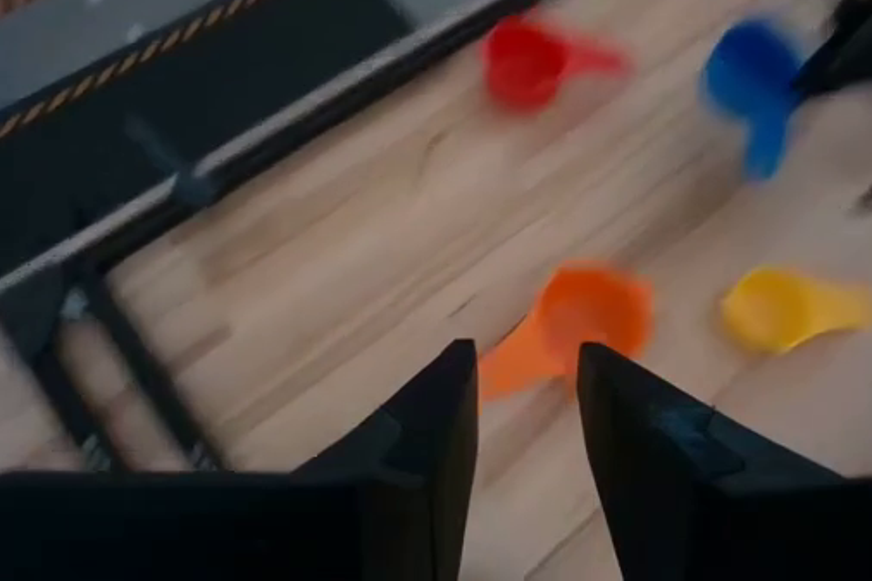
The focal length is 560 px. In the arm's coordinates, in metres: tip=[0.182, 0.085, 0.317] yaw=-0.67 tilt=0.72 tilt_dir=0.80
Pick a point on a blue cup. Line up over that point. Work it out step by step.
Blue cup: pixel (752, 66)
Spot straight below the gripper: (461, 461)
Offset right in the image ≈ 0.217 m
Offset up in the image ≈ 0.288 m
Image right, in the arm's axes = (cos(yaw), sin(yaw)) = (cos(-0.67), sin(-0.67)) = (0.784, -0.621)
Image up, in the arm's axes = (-sin(yaw), cos(yaw)) = (0.621, 0.784)
Move = offset right × image right + offset up × image up = 0.217 × (0.784, -0.621) + 0.288 × (0.621, 0.784) = (0.349, 0.091) m
New position = tip + move = (0.182, 0.085) + (0.349, 0.091) = (0.531, 0.176) m
Distance to move = √(0.349² + 0.091²) = 0.361 m
Lined up before moving (within 0.02 m)? 0.361 ≥ 0.02, so no
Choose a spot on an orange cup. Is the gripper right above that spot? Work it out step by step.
Orange cup: pixel (591, 307)
Spot straight below the gripper: (461, 461)
Offset right in the image ≈ 0.099 m
Offset up in the image ≈ 0.114 m
Image right, in the arm's axes = (cos(yaw), sin(yaw)) = (cos(-0.67), sin(-0.67)) = (0.784, -0.621)
Image up, in the arm's axes = (-sin(yaw), cos(yaw)) = (0.621, 0.784)
Move = offset right × image right + offset up × image up = 0.099 × (0.784, -0.621) + 0.114 × (0.621, 0.784) = (0.148, 0.028) m
New position = tip + move = (0.182, 0.085) + (0.148, 0.028) = (0.330, 0.113) m
Distance to move = √(0.148² + 0.028²) = 0.151 m
Lined up (within 0.02 m)? 0.151 ≥ 0.02, so no
